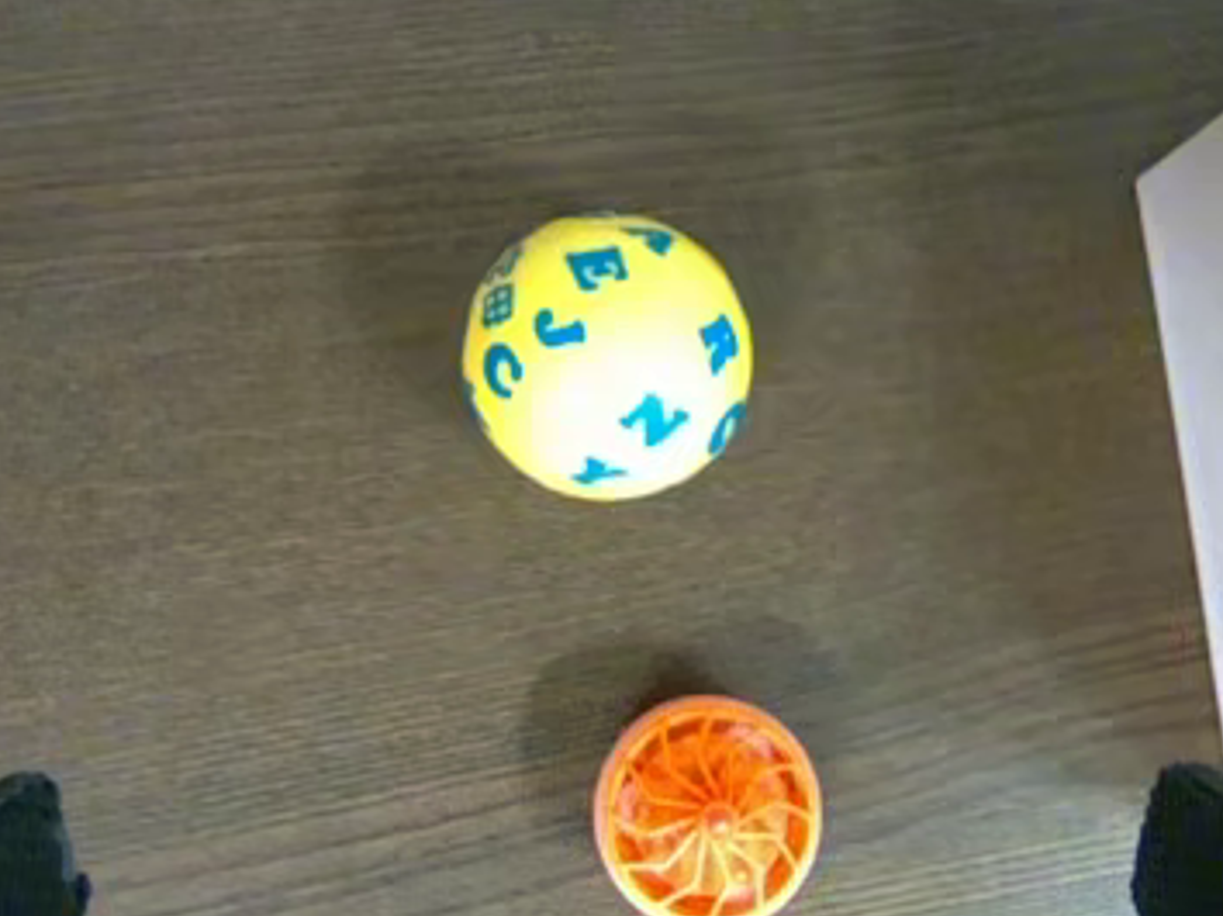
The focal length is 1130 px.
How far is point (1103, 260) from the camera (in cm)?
31.3
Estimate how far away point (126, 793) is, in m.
0.268
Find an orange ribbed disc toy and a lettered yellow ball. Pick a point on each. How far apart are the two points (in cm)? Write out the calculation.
Orange ribbed disc toy: at (709, 789), depth ≈ 25.2 cm
Lettered yellow ball: at (609, 340), depth ≈ 23.2 cm
Offset in the image plane ≈ 10.2 cm
Depth offset = 25.2 − 23.2 = 2.0 cm
Total distance = √(offset in the image plane² + depth offset²) = √(10.2² + 2.0²) = 10.4 cm
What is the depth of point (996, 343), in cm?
30.6
